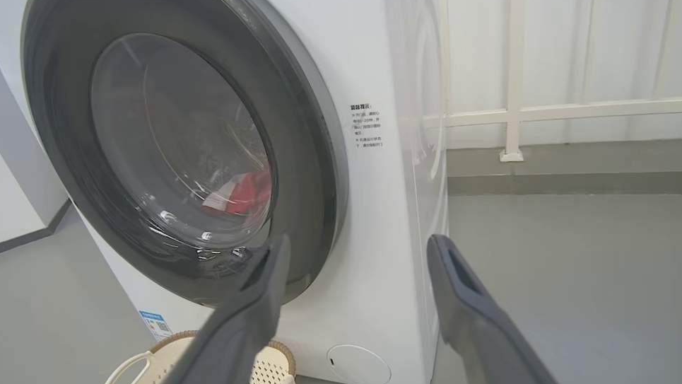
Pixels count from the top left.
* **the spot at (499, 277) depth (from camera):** 74cm
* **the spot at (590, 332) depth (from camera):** 59cm
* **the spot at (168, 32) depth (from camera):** 34cm
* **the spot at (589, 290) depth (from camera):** 67cm
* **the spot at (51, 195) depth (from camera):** 138cm
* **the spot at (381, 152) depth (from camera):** 35cm
